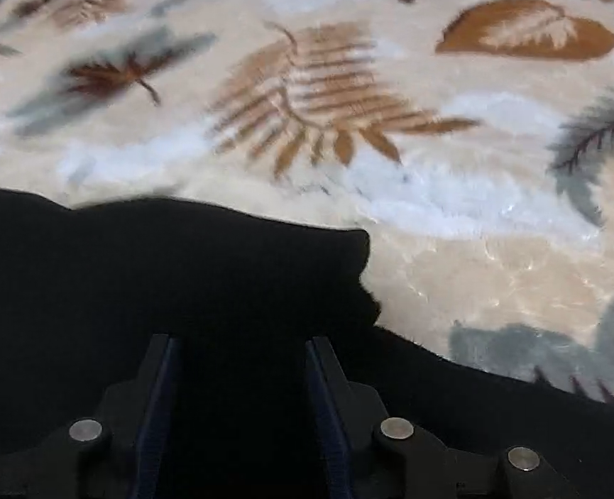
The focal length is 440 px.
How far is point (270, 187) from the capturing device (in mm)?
201

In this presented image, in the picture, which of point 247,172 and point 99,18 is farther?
point 99,18

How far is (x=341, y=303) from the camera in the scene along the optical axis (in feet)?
0.457

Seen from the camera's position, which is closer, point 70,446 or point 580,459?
point 70,446

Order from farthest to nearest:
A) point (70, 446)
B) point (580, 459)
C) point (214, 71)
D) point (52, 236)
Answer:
point (214, 71)
point (52, 236)
point (580, 459)
point (70, 446)

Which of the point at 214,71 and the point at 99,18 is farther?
the point at 99,18

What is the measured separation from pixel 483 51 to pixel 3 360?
1.024 feet

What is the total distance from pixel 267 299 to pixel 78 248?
7.8cm

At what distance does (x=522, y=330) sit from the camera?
14.5 centimetres

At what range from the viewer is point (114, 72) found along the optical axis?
0.294 m

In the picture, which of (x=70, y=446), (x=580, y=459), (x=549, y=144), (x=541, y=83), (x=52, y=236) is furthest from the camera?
(x=541, y=83)

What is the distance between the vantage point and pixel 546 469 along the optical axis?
0.068 metres

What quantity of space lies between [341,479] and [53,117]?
11.95 inches

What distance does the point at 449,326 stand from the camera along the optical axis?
151 mm

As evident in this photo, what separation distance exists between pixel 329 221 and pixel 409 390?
8.3cm

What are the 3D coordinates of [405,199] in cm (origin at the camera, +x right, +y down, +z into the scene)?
(4.3, -2.1, 18.6)

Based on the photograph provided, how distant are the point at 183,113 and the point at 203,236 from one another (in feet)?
0.418

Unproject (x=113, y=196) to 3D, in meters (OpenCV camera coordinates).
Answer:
(-0.101, -0.027, 0.212)

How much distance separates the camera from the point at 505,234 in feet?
0.553

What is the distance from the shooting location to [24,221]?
0.530ft

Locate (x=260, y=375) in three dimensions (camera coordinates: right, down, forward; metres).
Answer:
(-0.014, 0.039, 0.130)

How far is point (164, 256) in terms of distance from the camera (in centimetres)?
15.0

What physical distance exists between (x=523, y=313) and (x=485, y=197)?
0.183ft
